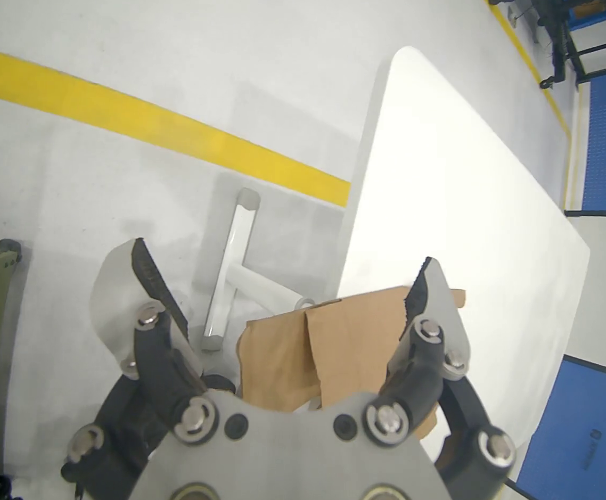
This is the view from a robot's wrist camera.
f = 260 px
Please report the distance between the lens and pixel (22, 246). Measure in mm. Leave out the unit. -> 507
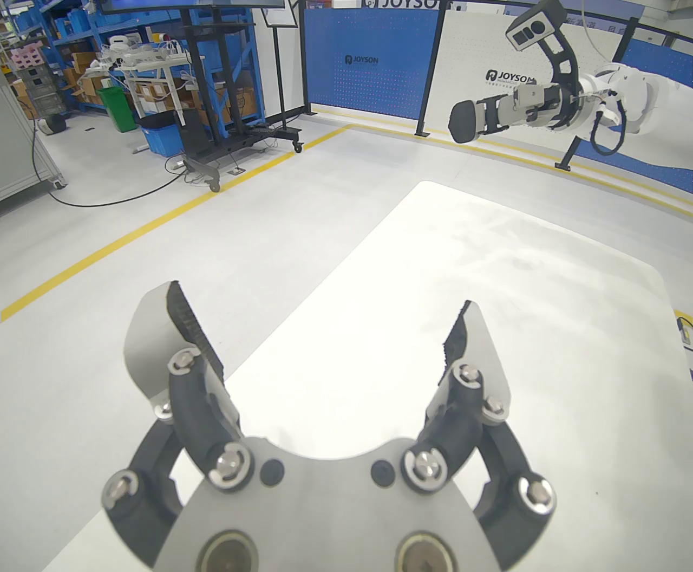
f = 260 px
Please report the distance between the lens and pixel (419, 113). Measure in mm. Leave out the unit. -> 2741
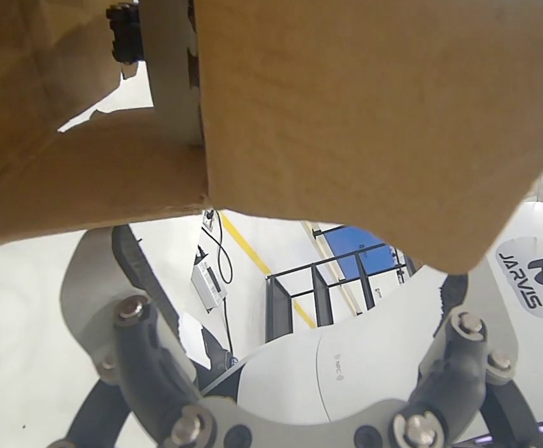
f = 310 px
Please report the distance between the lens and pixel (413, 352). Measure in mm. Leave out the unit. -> 374
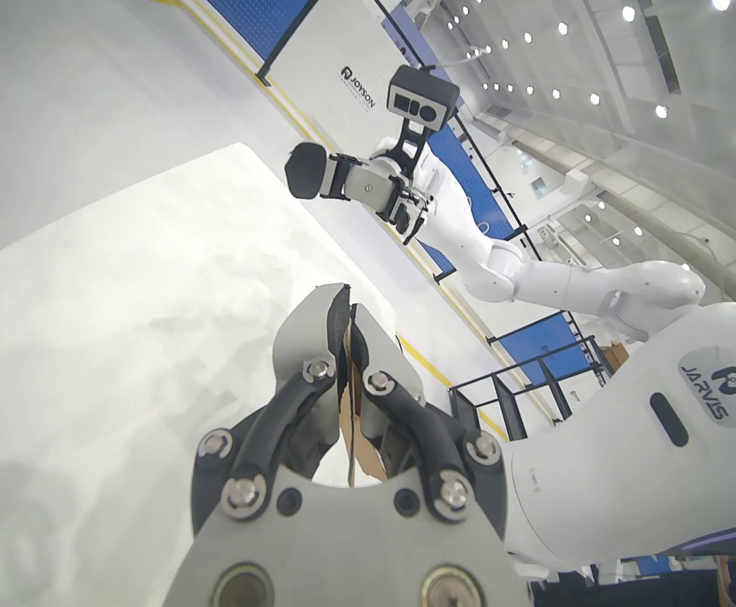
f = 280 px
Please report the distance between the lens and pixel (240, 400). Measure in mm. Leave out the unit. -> 336
